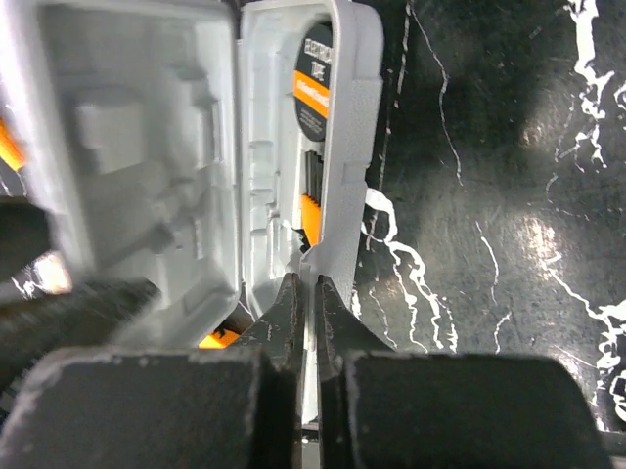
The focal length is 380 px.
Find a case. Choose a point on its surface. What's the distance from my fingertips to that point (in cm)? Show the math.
Where the fingertips would meet: at (312, 288), depth: about 14.9 cm
Case: at (155, 124), depth: about 17.8 cm
Ahead = object depth - fingertip depth = 17.8 - 14.9 = 2.9 cm
Right of the fingertips: about -7.4 cm
Down from the fingertips: about -7.3 cm
Straight-line distance = sqrt(ahead^2 + right^2 + down^2) = sqrt(2.9^2 + (-7.4)^2 + (-7.3)^2) = 10.8 cm
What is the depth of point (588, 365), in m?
0.220
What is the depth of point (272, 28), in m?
0.184
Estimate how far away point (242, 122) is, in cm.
21.3
